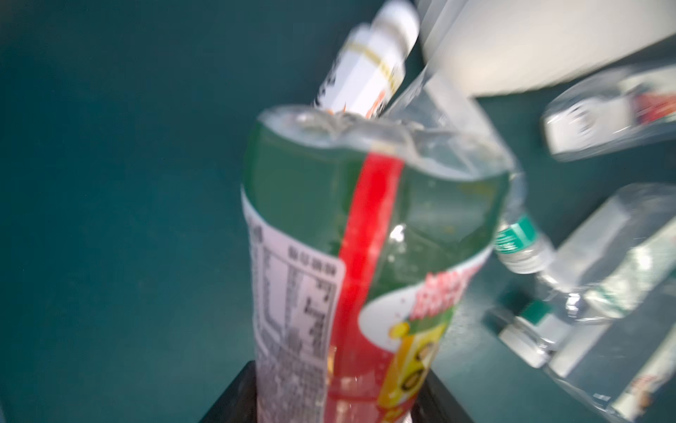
Operator: Pixel x=55, y=307 or pixel x=398, y=389: which one is farther away from the camera?
Robot: Pixel x=55, y=307 is the more distant one.
Operator: In this picture, how far from the camera is pixel x=429, y=345?
Robot: Pixel x=429, y=345 sits about 6.0 cm away.
Operator: Would you say pixel x=378, y=34 lies more than 8.5 cm from where the camera is? Yes or no?
Robot: Yes.
Operator: depth check: pixel x=174, y=292 vs pixel x=293, y=322, which is farther
Robot: Pixel x=174, y=292, I'd say.
Operator: please estimate depth for pixel x=151, y=43
Robot: Close to 23.8 cm.
Operator: Measure pixel x=174, y=292 to pixel x=293, y=322, straight line.
Robot: 26.4 cm
